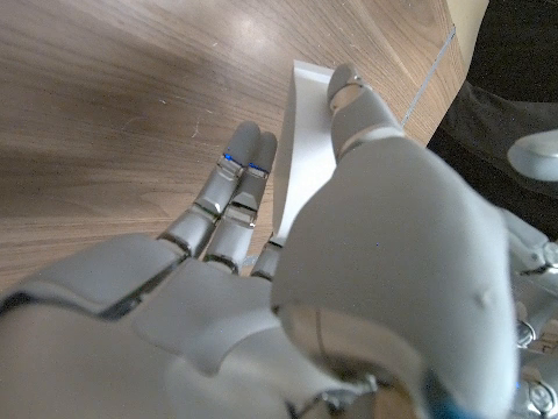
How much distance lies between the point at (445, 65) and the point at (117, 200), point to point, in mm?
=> Around 668 millimeters
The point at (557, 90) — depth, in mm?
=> Around 1490 millimeters
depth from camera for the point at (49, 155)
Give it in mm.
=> Around 192 millimeters
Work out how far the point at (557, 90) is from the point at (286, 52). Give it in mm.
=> Around 2068 millimeters
